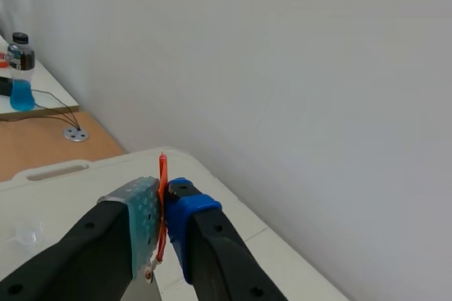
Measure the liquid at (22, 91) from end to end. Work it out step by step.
True size ~ 9.4 cm
Edges: (22, 79), (22, 111)
Size in the image = 111 - 79 = 32 px
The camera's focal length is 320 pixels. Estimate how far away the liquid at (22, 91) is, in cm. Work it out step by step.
Distance from the camera = focal length * true size / size in the image = 320 * 9.4 / 32 = 94.0 cm
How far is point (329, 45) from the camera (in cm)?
51.1
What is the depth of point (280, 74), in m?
0.582
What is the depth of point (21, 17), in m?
1.285
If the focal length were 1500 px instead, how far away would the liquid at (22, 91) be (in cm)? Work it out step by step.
Distance from the camera = focal length * true size / size in the image = 1500 * 9.4 / 32 = 440.6 cm
